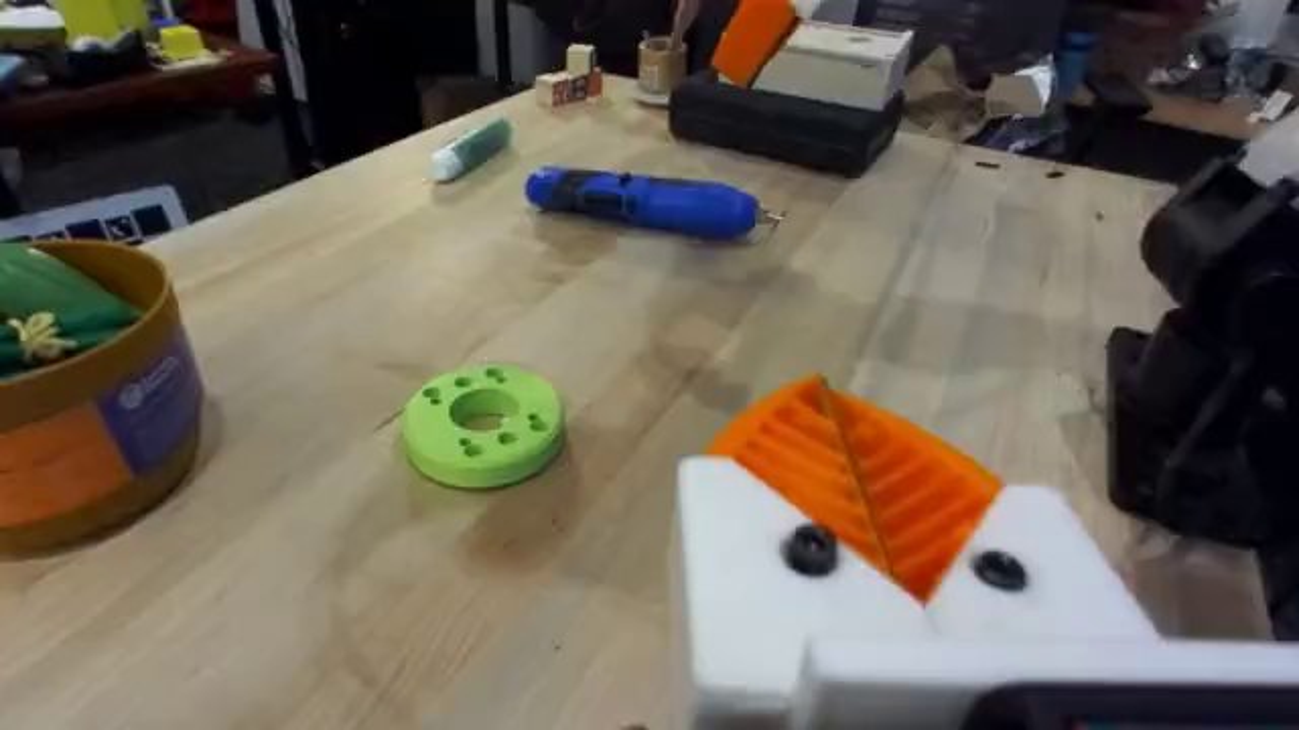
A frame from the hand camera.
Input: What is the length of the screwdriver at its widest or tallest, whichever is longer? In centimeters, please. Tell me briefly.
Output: close to 23.4 cm
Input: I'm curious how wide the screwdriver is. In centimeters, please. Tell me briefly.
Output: I'd estimate 4.1 cm.
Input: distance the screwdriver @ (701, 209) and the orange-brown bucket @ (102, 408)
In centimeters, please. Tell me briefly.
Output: Around 43.8 cm.
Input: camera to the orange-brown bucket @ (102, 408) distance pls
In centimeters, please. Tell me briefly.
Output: Looks like 31.9 cm.
